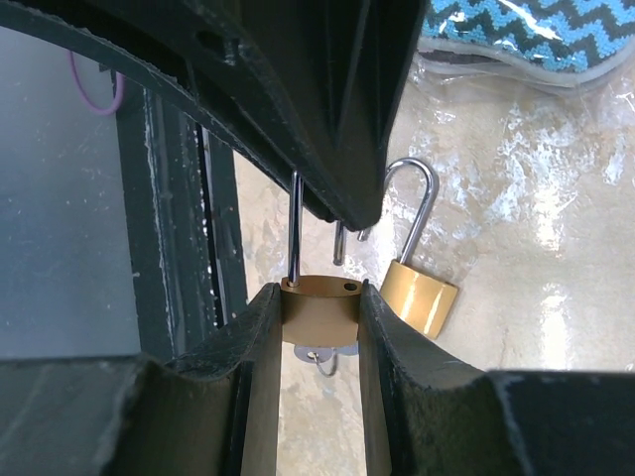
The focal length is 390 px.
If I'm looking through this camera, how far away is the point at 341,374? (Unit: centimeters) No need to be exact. 36 centimetres.
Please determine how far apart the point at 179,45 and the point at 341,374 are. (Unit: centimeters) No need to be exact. 33 centimetres.
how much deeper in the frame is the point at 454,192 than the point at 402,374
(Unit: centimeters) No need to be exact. 24 centimetres.
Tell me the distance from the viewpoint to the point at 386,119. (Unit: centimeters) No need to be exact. 12 centimetres.
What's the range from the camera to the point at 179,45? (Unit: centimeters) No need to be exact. 7 centimetres.
